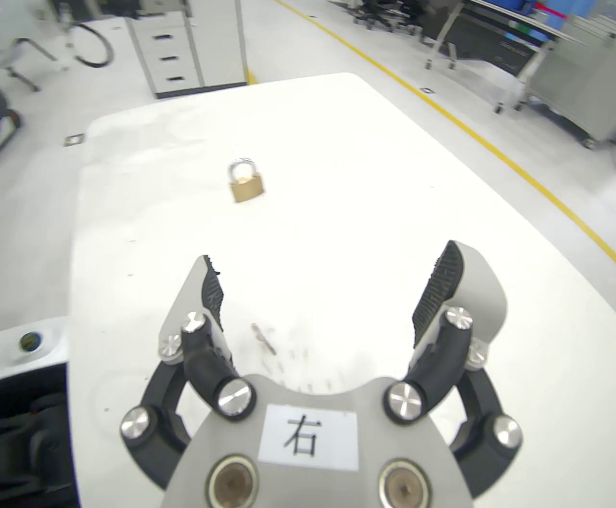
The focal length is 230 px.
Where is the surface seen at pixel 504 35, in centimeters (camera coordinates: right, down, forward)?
(178.1, -186.9, 192.3)

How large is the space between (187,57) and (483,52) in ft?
8.980

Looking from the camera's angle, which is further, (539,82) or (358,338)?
(539,82)

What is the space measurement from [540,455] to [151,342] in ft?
1.229

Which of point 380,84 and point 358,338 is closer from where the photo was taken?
point 358,338

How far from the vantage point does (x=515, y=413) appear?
19.1 cm

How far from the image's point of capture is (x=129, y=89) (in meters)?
1.885

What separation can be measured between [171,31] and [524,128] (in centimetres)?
293.8

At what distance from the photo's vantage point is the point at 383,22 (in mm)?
3375

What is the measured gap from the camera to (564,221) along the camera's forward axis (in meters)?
1.320

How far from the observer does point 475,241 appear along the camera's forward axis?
0.297m

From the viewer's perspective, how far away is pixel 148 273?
25.8 cm

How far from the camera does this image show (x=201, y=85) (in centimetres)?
183.6

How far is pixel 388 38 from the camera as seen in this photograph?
3.189 m

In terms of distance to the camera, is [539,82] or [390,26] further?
[390,26]

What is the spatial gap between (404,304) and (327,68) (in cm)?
288.1

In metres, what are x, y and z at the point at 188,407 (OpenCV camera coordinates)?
(-0.106, 0.147, 0.187)
